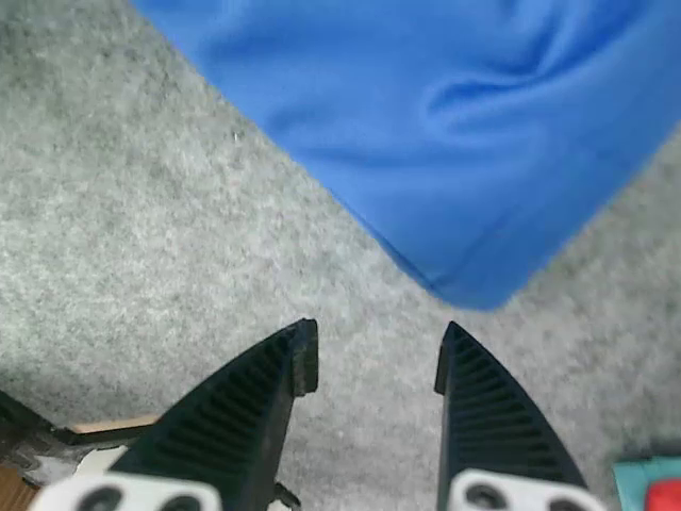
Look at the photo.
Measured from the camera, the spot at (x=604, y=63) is fourteen centimetres away.
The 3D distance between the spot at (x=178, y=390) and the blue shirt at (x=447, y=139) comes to fifteen centimetres.
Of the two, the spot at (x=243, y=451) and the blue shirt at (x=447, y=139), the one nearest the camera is the spot at (x=243, y=451).
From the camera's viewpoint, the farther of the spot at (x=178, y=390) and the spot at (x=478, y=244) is the spot at (x=178, y=390).
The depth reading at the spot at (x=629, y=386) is nineteen centimetres.
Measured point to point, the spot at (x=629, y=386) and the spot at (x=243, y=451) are seventeen centimetres apart.
